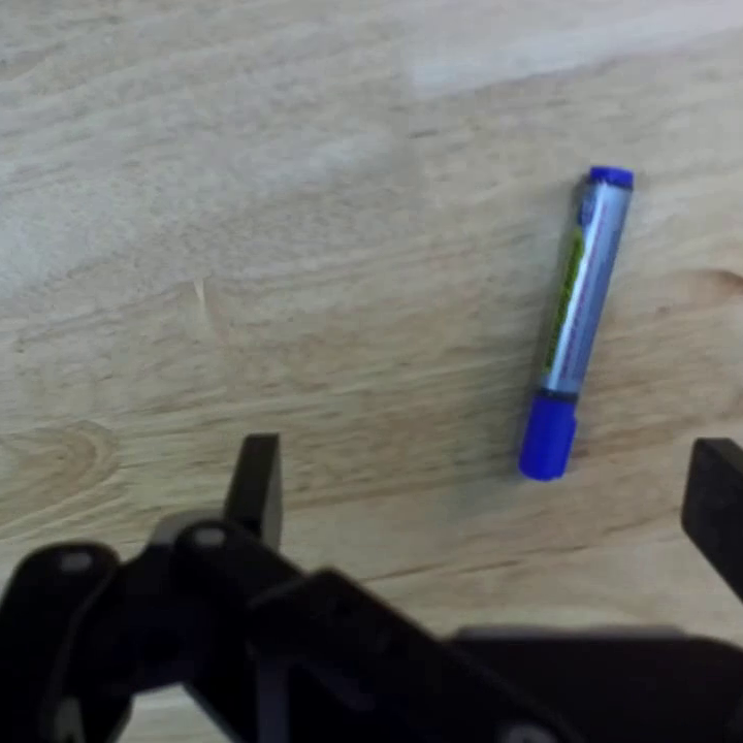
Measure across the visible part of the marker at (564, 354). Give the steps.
Physical size ≈ 12.6 cm
Edges: (535, 479), (609, 168)
Size in pixels = √((609 - 535)² + (479 - 168)²) = 320 px
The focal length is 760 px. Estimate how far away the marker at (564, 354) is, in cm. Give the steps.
Depth = focal length · physical size / size in pixels = 760 · 12.6 / 320 = 29.9 cm
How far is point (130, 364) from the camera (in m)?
0.33
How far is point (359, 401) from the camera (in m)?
0.33
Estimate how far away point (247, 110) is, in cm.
30.5
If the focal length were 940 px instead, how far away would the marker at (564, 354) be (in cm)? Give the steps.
Depth = focal length · physical size / size in pixels = 940 · 12.6 / 320 = 37.0 cm
